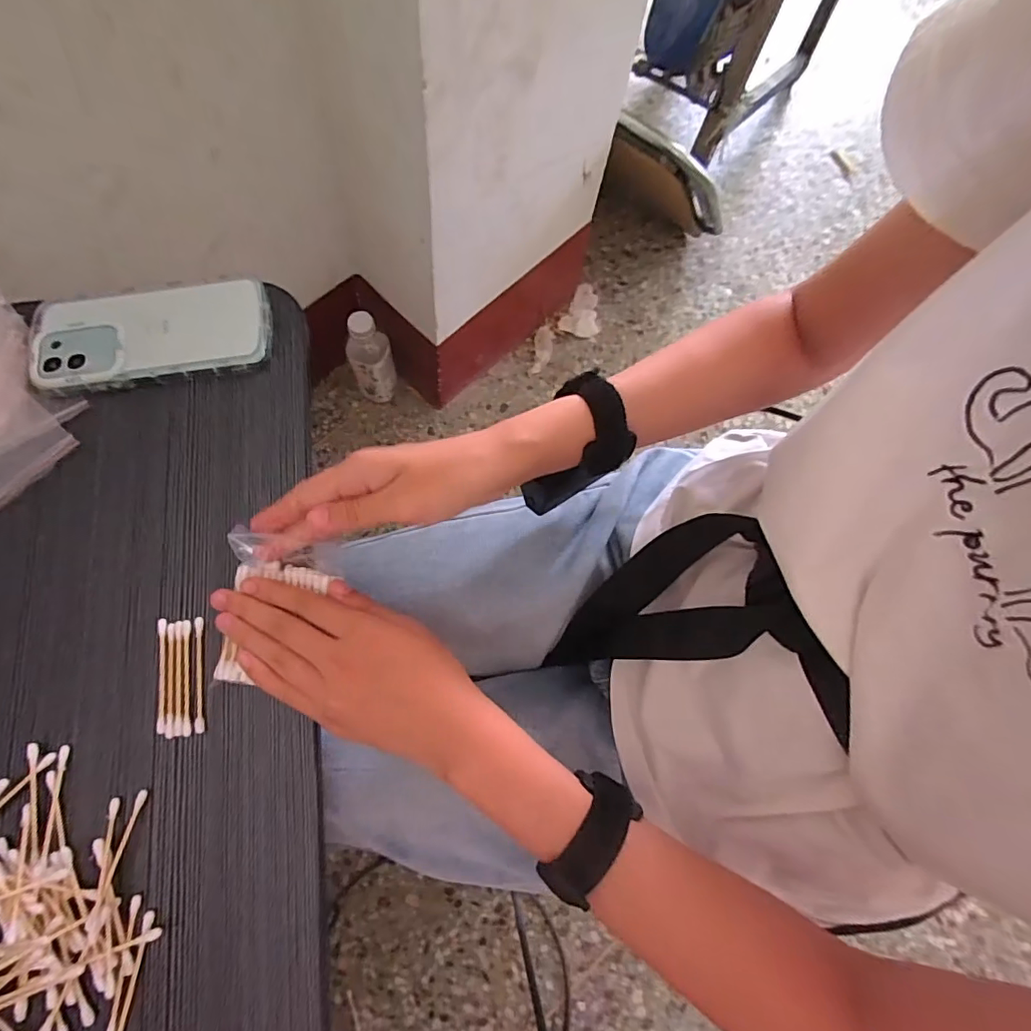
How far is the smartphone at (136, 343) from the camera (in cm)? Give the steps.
Edges: (29, 352), (273, 321)
Physical size parallel to the image plane: about 18.1 cm
Size in the image = sqrt((273 - 29)^2 + (352 - 321)^2) = 246 px
Focal length: about 510 px
Distance = focal length * physical size / size in the image = 510 * 18.1 / 246 = 37.5 cm
